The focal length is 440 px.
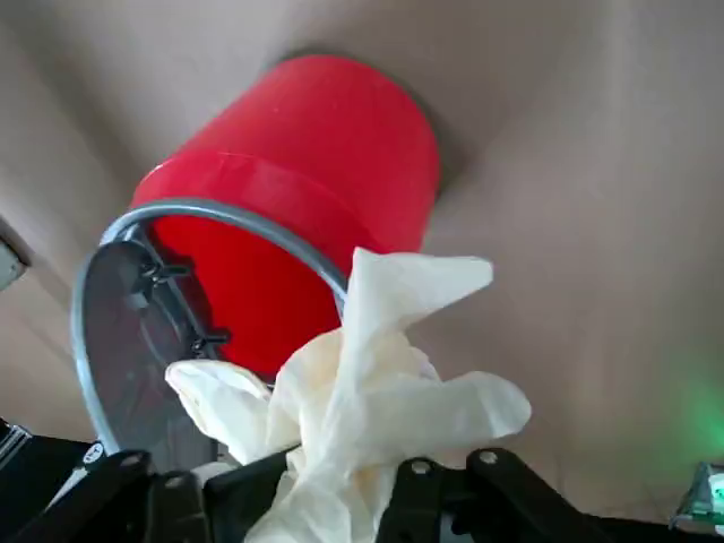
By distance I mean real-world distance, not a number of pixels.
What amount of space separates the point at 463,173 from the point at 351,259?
203 millimetres

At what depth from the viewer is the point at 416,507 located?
0.091 m

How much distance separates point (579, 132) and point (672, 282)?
0.175 meters

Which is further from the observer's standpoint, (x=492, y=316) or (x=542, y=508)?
(x=492, y=316)

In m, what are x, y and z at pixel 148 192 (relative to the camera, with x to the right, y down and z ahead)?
(-0.109, -0.041, 0.220)

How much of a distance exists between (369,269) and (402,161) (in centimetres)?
17.1

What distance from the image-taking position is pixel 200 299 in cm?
27.2

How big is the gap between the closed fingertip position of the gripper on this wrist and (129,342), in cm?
11.6

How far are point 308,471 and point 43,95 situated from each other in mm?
494

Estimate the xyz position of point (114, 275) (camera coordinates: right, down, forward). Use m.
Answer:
(-0.117, 0.001, 0.205)

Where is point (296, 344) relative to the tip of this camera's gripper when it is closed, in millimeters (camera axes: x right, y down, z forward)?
(-36, -7, 139)

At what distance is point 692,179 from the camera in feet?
1.075

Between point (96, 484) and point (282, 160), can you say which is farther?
point (282, 160)

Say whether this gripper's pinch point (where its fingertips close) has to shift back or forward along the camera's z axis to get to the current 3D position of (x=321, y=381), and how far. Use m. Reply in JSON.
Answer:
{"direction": "back", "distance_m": 0.024}

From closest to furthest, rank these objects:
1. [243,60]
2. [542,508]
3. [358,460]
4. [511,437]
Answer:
[542,508] → [358,460] → [243,60] → [511,437]

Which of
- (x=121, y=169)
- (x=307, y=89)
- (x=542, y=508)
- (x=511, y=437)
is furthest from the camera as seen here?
(x=511, y=437)

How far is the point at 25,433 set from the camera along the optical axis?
124.3 centimetres

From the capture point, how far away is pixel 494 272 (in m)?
0.433

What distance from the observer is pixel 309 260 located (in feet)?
0.628

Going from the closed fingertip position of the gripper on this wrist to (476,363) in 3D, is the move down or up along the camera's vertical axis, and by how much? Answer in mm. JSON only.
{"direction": "down", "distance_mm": 56}

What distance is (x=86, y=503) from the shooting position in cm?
8.7

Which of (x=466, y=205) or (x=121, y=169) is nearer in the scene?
(x=466, y=205)

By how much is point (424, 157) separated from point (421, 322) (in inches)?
9.36

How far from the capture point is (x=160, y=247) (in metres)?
0.234

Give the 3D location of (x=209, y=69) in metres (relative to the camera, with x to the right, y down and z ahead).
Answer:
(-0.129, -0.171, 0.365)

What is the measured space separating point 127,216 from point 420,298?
0.502ft

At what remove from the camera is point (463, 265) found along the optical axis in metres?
0.136
